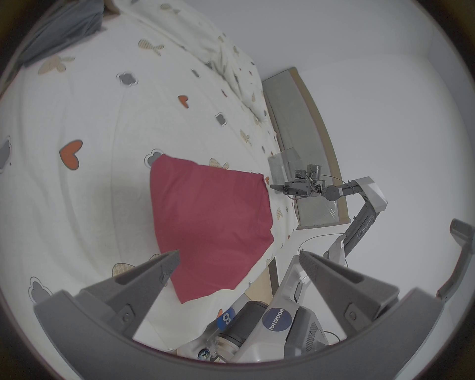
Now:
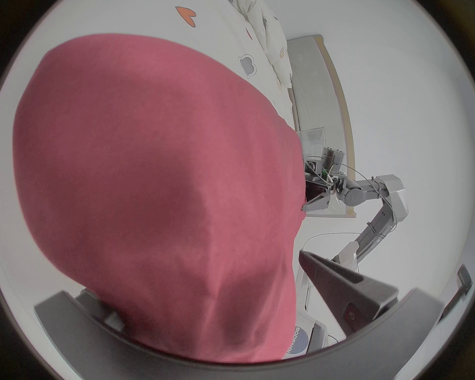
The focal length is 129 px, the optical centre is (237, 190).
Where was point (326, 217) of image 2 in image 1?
[321, 227]
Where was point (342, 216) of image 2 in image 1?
[337, 223]
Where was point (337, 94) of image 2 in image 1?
[312, 116]
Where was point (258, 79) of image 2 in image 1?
[231, 124]
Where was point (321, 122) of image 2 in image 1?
[302, 144]
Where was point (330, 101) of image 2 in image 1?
[307, 124]
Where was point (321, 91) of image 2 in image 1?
[299, 117]
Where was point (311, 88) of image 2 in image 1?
[290, 117]
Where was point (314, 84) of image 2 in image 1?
[292, 113]
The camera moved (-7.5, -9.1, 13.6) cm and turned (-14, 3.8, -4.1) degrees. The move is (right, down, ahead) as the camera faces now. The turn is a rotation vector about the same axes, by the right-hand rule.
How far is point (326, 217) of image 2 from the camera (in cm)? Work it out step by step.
Same point in image 1: (321, 227)
Lens distortion: too large to triangulate
Estimated depth ≈ 81.8 cm
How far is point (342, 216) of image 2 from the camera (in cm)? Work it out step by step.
Same point in image 1: (337, 223)
Lens distortion: too large to triangulate
Estimated depth ≈ 75.1 cm
